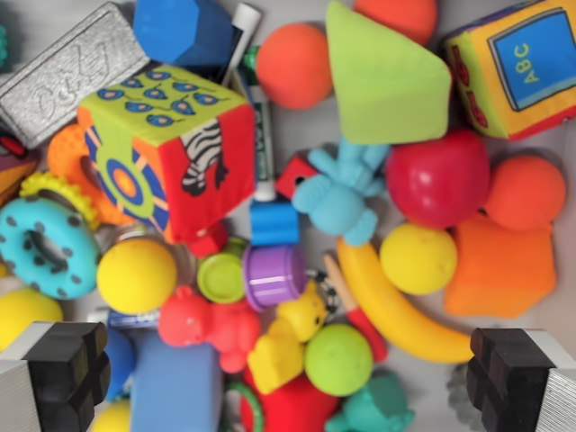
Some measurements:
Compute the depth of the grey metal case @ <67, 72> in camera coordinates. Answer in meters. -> 0.348 m, roughly.
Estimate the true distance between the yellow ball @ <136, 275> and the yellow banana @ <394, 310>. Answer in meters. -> Roughly 0.215 m.
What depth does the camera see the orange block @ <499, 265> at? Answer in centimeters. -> The camera is 37.5 cm from the orange block @ <499, 265>.
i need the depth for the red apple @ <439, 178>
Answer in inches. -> It's about 13.0 in away.
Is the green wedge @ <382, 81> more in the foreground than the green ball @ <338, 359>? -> Yes.
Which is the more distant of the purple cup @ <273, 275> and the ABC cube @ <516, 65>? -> The purple cup, it's more distant.
